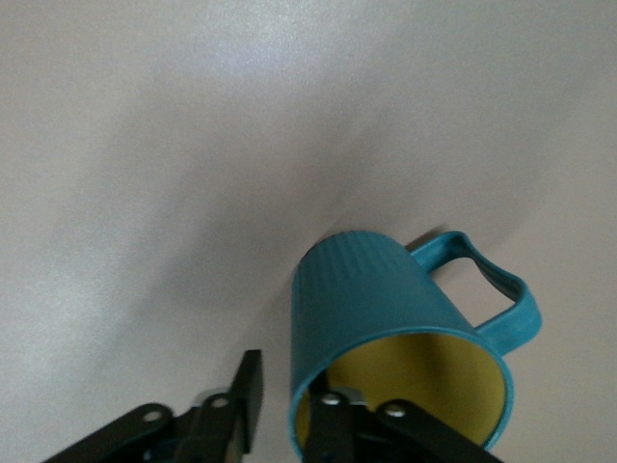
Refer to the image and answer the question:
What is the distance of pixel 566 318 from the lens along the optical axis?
0.841 ft

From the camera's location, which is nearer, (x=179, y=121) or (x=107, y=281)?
(x=179, y=121)

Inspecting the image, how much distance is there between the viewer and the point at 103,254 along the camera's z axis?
0.205 metres

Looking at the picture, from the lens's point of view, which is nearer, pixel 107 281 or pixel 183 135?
pixel 183 135

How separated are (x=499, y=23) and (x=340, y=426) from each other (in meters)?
0.194

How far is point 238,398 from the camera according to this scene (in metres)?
0.121

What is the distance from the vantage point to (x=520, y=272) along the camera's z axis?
0.238 metres

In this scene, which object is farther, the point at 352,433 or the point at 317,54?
the point at 317,54

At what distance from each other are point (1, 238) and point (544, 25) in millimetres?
300

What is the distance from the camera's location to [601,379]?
0.928 ft

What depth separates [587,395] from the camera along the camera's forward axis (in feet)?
0.944

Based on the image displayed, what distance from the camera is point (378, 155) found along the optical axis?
0.656 feet

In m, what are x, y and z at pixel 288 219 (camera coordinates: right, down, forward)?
(-0.012, -0.008, 0.208)

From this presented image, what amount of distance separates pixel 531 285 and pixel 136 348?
256 mm

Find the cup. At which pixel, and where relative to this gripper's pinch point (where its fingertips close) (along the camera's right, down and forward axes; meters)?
(395, 329), offset (0.039, -0.027, -0.038)

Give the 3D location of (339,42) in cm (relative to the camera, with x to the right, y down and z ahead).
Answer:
(1.4, -9.1, 17.7)

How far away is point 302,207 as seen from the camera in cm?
20.7

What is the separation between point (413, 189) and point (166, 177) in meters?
0.133
